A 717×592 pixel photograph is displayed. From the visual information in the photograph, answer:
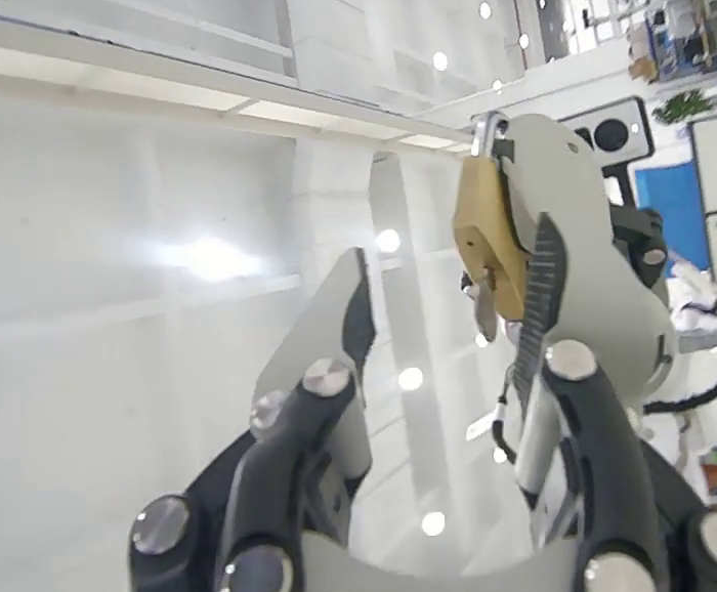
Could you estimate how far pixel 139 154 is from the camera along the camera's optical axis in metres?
2.68

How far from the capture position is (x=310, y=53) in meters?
3.33

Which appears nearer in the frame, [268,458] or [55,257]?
[268,458]

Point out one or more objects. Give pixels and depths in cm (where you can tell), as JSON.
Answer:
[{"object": "brass padlock", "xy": [487, 224], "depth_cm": 14.8}, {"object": "small silver key", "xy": [483, 308]}]

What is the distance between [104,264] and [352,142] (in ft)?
6.42

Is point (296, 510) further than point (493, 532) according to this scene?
No

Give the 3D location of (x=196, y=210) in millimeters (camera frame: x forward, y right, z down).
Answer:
(2942, -915, -513)

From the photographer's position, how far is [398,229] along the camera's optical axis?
4.13 meters

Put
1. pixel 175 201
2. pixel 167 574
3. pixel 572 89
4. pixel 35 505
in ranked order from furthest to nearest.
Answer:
pixel 572 89 > pixel 175 201 > pixel 35 505 > pixel 167 574

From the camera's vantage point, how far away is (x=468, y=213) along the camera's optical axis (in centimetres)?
15.0

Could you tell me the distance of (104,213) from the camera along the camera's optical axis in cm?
257.2

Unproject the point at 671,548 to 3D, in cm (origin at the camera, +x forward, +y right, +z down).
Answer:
(6.5, 4.3, 3.5)

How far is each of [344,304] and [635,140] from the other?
19.1 cm

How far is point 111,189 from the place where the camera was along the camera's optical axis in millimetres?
2587

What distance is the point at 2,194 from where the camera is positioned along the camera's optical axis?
228.8 cm

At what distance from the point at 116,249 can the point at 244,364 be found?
97.8 cm

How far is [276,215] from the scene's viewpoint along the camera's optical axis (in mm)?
3295

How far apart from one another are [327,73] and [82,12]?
1.53 m
